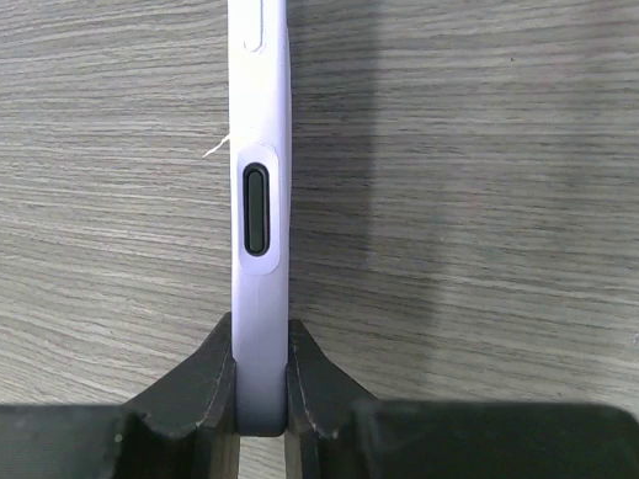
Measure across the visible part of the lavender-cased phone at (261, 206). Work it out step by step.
Real size ≈ 1.2 cm
Opposite edges: (231, 207), (289, 206)
Size in the image = √((289 − 231)² + (207 − 206)²) = 58 px
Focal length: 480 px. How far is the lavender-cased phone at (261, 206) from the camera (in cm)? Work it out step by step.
Distance = focal length × real size ÷ size in the image = 480 × 1.2 ÷ 58 = 9.9 cm
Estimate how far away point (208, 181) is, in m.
0.190
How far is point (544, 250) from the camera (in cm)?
13.7
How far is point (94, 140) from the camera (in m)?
0.220
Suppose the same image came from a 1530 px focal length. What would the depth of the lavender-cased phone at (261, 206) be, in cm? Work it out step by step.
Distance = focal length × real size ÷ size in the image = 1530 × 1.2 ÷ 58 = 31.7 cm
